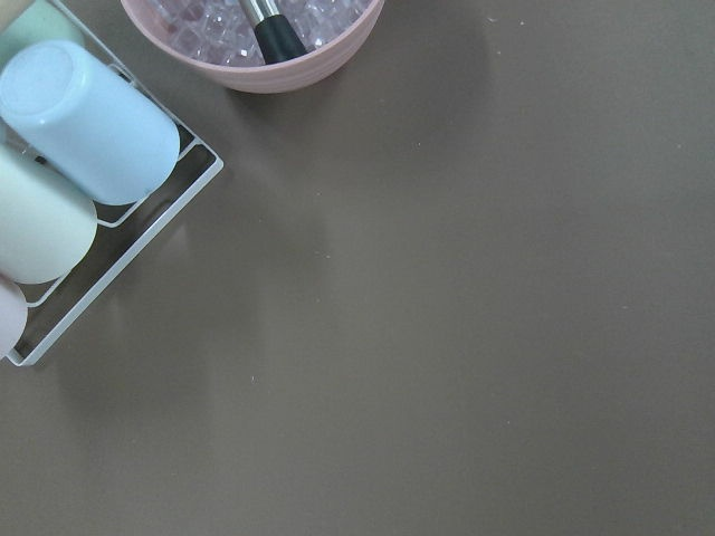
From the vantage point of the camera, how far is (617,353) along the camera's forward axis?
0.38 meters

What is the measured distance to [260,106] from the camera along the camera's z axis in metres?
0.43

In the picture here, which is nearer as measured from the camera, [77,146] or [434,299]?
[77,146]

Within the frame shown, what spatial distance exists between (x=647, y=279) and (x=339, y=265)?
232mm

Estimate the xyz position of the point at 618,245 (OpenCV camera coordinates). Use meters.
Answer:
(0.198, -0.020, 0.394)

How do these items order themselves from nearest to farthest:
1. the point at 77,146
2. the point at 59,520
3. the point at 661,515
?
the point at 77,146, the point at 661,515, the point at 59,520

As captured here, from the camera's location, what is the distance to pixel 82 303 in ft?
1.34

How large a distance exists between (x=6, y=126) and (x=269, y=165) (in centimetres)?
17.9

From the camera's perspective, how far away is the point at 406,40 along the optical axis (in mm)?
430

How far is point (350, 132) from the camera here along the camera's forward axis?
0.42 meters

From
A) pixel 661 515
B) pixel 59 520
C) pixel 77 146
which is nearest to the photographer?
pixel 77 146

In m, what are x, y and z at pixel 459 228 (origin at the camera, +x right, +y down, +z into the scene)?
(0.079, -0.033, 0.403)

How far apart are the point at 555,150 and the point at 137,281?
1.134ft

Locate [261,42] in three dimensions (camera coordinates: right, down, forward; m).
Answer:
(-0.065, -0.156, 0.354)

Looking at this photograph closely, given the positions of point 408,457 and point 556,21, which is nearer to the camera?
point 408,457

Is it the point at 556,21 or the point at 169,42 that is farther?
the point at 556,21

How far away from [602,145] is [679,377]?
18.4 centimetres

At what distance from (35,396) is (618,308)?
45.1 centimetres

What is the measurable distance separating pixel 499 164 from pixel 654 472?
25.1 centimetres

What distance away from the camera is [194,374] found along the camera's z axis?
398mm

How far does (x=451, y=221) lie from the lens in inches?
15.93

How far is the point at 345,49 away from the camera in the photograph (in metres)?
0.36

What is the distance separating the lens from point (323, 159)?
41.9 centimetres
